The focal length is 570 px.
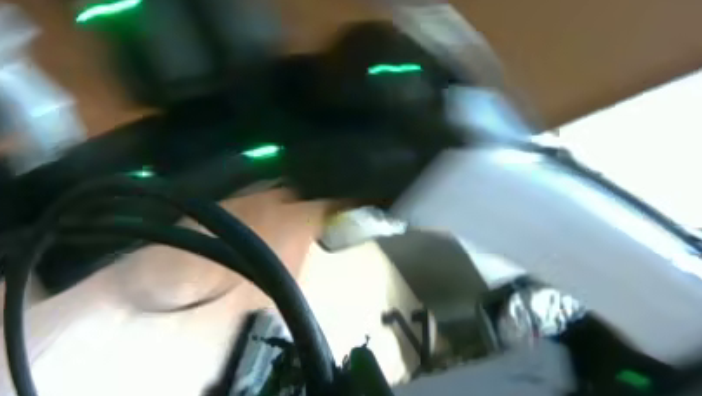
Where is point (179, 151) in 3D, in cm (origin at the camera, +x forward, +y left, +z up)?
(25.6, 7.8, 2.1)

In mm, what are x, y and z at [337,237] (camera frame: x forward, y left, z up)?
(2482, 59, -169)

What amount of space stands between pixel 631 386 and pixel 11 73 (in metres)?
0.366

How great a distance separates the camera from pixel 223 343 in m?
0.626

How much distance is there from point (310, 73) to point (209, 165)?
6.3 cm

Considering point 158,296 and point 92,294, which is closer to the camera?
point 92,294

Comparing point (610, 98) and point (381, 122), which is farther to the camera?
point (610, 98)

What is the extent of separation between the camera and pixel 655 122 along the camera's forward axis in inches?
94.19

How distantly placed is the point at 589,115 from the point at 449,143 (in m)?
0.664

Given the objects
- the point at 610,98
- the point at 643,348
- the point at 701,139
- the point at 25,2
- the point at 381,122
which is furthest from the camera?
the point at 701,139

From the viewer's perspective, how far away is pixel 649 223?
0.921ft

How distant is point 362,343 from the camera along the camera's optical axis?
2.448 meters

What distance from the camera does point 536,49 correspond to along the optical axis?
30.87 inches

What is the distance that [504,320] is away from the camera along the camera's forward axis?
7.675 feet

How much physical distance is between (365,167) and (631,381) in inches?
8.19

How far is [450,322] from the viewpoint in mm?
2918

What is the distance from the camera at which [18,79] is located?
0.268 metres

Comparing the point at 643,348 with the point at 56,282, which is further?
the point at 643,348

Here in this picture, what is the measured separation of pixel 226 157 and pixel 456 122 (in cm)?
10.4

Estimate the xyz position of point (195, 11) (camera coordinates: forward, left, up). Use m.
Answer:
(0.227, 0.064, 0.077)

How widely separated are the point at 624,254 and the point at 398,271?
2.672 m

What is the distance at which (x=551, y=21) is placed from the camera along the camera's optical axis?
0.760 meters

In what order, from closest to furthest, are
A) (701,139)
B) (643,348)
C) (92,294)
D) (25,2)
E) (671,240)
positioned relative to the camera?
(671,240) → (643,348) → (92,294) → (25,2) → (701,139)
